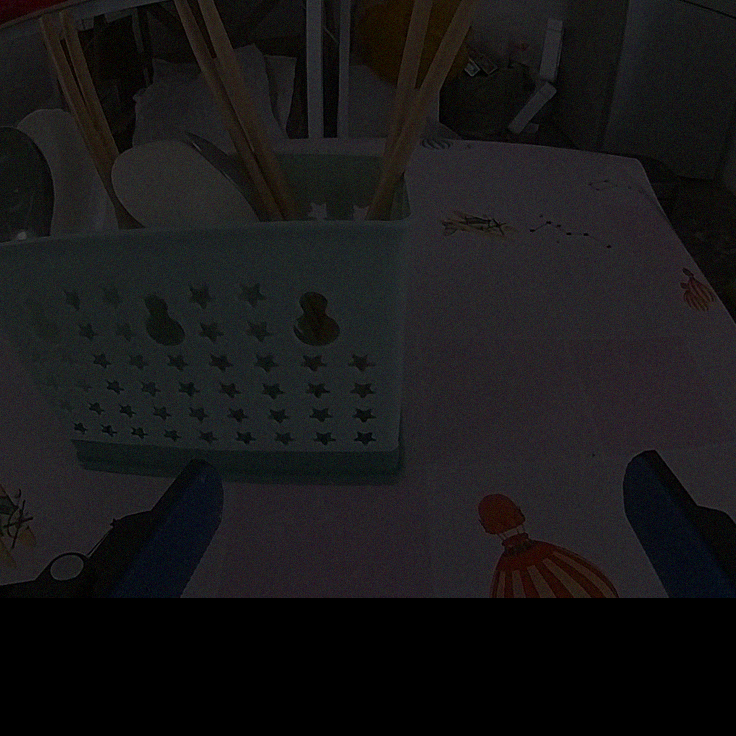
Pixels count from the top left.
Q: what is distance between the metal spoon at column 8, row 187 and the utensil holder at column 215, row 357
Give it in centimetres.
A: 12.6
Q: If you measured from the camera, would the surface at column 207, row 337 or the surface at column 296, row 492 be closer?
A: surface at column 207, row 337
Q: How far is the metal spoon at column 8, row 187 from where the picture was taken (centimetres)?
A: 17.5
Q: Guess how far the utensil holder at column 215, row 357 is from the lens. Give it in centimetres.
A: 18.0
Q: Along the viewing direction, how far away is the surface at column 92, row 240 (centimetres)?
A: 14.6
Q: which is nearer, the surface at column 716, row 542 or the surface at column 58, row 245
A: surface at column 716, row 542
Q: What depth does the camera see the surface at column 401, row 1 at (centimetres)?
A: 146.7
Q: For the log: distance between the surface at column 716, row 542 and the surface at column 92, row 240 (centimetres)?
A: 18.3
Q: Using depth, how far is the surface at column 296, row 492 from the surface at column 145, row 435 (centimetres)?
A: 7.7
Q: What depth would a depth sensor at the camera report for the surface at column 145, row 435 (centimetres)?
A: 21.0
